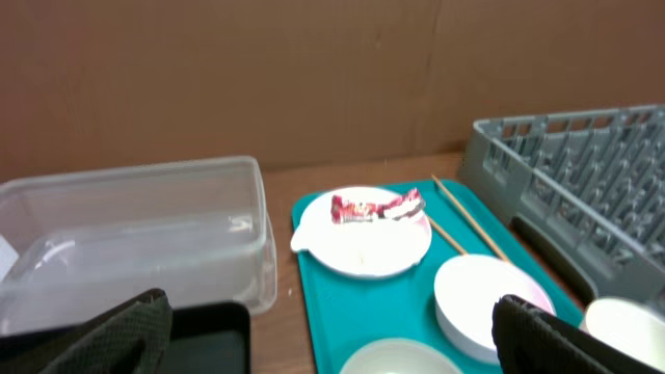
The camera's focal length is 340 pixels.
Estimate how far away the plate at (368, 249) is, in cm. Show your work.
True span ≈ 18.1 cm
Edge pixels: (308, 207), (422, 257)
Apparent span = √((422 - 308)² + (257 - 207)²) = 124 px
Depth = focal length × true span / apparent span = 340 × 18.1 / 124 = 49.6 cm
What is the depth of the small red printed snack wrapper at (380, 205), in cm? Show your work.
True span ≈ 13.3 cm
Edge pixels: (332, 210), (424, 202)
Apparent span = √((424 - 332)² + (210 - 202)²) = 92 px
Depth = focal length × true span / apparent span = 340 × 13.3 / 92 = 49.2 cm
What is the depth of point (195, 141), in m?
0.59
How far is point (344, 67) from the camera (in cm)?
56.2
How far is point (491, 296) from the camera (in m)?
0.39
